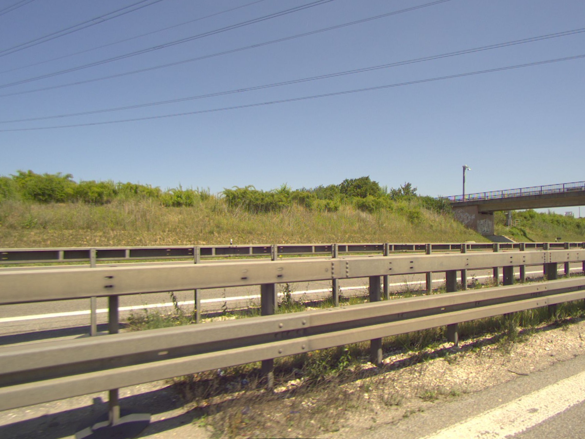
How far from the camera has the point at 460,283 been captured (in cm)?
881

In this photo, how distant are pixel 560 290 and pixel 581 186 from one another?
58.8 meters

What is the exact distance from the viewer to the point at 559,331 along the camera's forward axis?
211 inches

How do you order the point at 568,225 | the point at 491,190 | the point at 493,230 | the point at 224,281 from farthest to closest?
the point at 568,225 > the point at 493,230 > the point at 491,190 > the point at 224,281

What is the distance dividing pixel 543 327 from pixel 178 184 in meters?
35.5

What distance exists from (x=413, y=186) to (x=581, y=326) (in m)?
70.8

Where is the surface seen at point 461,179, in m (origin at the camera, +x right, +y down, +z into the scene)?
(30.52, -7.00, 65.69)

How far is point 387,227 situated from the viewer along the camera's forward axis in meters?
41.7

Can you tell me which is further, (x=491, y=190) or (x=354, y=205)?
(x=491, y=190)

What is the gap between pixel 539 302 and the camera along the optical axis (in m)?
5.02

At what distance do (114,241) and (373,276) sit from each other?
24898 mm

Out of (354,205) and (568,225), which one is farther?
(568,225)

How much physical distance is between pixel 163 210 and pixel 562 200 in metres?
46.0

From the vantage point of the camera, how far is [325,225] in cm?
3701

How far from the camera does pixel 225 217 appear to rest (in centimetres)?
3243

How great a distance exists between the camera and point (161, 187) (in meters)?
33.0

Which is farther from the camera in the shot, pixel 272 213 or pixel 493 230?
pixel 493 230

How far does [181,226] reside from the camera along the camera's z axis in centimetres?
2907

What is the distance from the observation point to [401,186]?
7359cm

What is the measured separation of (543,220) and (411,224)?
148 feet

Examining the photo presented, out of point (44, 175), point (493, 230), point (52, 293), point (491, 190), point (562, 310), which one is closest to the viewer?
point (52, 293)

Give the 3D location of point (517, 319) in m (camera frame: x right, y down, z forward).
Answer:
(3.51, 1.51, 5.67)

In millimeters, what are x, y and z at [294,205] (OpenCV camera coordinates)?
(216, -1491, 39421)
